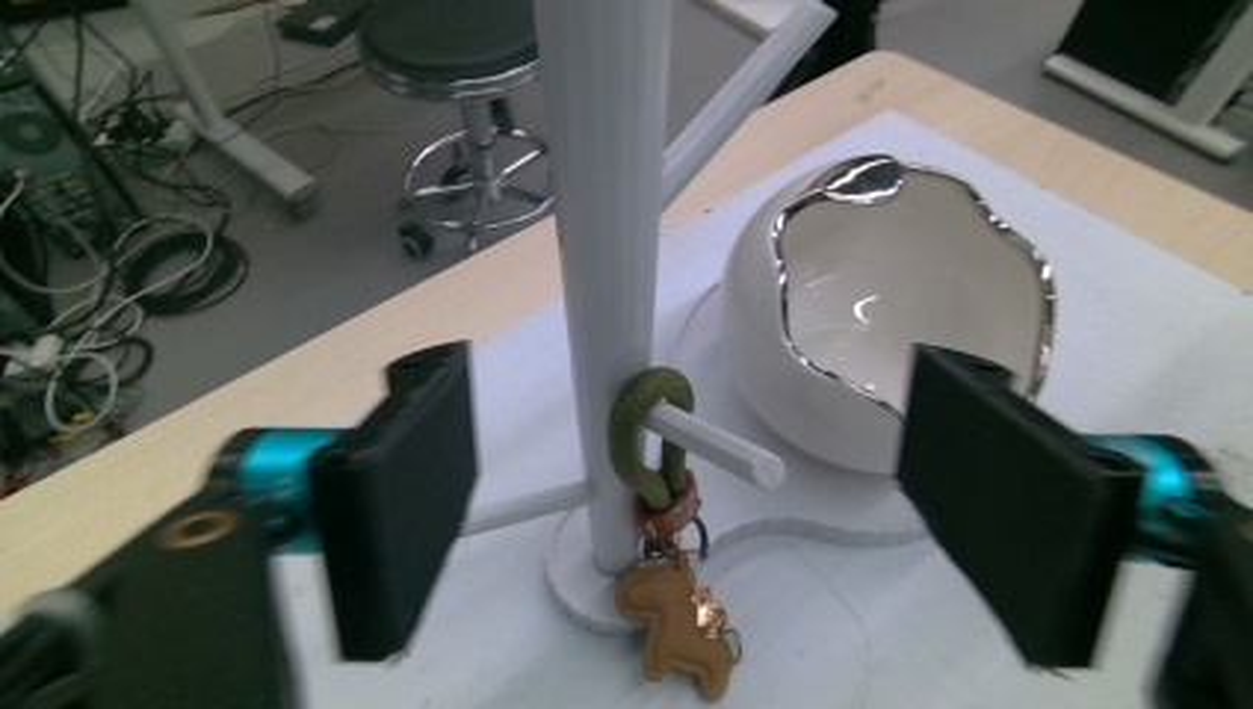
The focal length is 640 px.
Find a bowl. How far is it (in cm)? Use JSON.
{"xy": [882, 264], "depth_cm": 30.6}
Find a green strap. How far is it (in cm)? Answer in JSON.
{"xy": [660, 385], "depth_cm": 15.1}
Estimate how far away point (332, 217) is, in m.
1.397
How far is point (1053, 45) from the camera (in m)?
1.866
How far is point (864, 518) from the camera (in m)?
0.273
